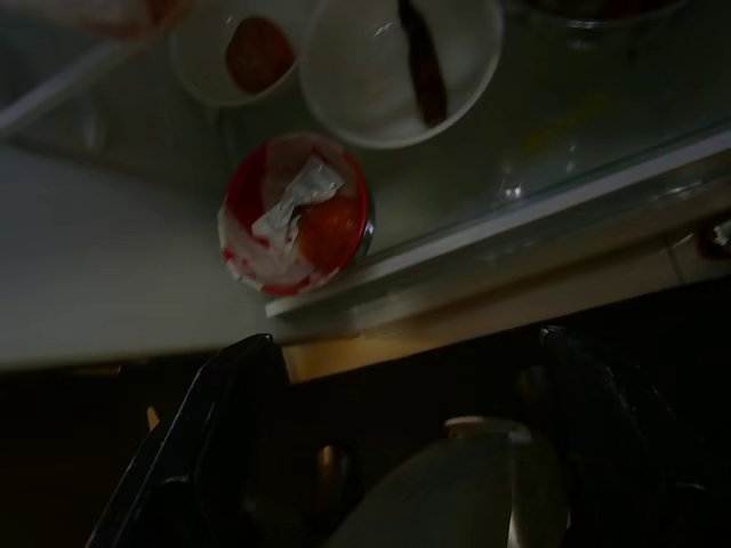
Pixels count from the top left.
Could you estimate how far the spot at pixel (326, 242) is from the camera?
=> about 0.375 m
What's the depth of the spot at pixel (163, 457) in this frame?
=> about 0.067 m
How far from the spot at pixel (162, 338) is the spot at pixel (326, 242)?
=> about 0.140 m
